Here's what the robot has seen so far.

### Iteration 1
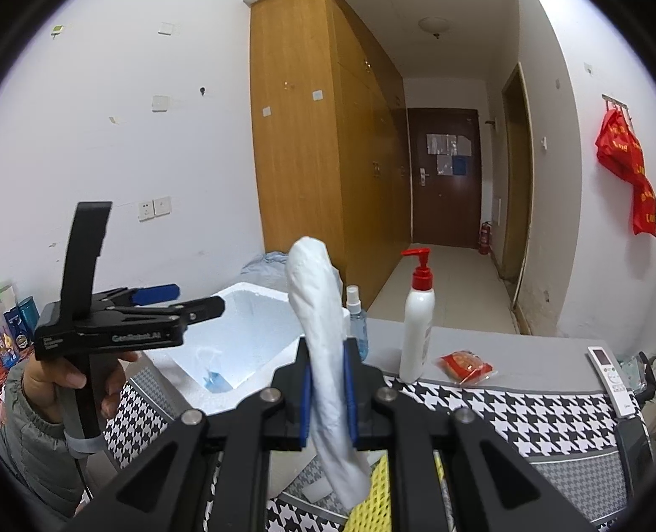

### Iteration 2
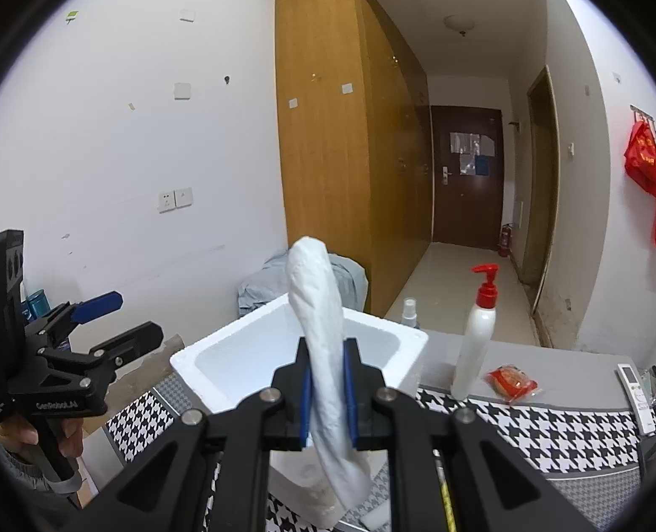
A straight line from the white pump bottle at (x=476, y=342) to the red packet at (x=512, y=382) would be 5 inches long.
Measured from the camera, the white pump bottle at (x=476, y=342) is 11 inches away.
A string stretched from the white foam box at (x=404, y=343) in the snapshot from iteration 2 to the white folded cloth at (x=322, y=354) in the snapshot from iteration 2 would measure 5 inches.
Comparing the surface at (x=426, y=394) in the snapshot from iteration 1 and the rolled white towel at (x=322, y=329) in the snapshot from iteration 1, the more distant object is the surface at (x=426, y=394) in the snapshot from iteration 1.
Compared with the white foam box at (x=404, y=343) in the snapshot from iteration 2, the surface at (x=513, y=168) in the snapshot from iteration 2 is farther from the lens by 97 inches.
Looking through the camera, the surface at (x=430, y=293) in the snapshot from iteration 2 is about 86 inches away.
